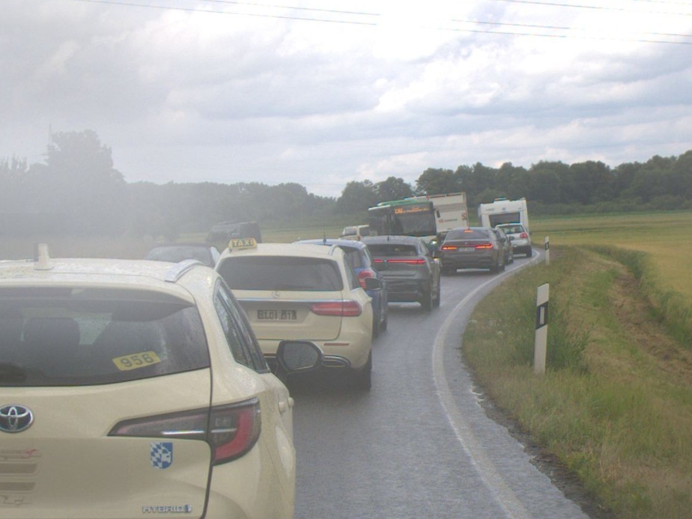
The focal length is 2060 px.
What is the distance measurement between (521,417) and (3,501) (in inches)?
461

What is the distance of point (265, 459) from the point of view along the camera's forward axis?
6.50 metres

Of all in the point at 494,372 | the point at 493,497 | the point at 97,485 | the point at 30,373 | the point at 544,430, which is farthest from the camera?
the point at 494,372

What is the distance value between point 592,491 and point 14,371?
544 cm

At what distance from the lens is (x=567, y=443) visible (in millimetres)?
14878

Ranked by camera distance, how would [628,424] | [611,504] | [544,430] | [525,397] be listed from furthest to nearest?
[525,397] → [544,430] → [628,424] → [611,504]

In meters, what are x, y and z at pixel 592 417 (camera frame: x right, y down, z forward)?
(1.84, 1.17, 15.47)

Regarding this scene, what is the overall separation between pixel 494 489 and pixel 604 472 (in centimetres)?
72

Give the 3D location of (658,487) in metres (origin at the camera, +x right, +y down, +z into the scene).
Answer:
(1.83, 1.33, 12.17)

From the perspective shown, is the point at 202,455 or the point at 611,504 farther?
the point at 611,504

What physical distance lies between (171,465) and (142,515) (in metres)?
0.18

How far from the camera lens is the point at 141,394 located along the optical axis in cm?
632

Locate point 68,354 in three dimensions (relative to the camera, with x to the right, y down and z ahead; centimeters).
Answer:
(-95, 32, 704)

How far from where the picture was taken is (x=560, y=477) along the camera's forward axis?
528 inches

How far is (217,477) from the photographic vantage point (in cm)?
639

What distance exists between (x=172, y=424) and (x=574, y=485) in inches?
270

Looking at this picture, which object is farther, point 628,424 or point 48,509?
point 628,424

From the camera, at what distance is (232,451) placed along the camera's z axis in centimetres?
642

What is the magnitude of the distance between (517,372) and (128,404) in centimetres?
1579

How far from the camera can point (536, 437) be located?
1604cm

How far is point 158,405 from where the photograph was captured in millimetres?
6397

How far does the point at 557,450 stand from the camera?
48.8 feet
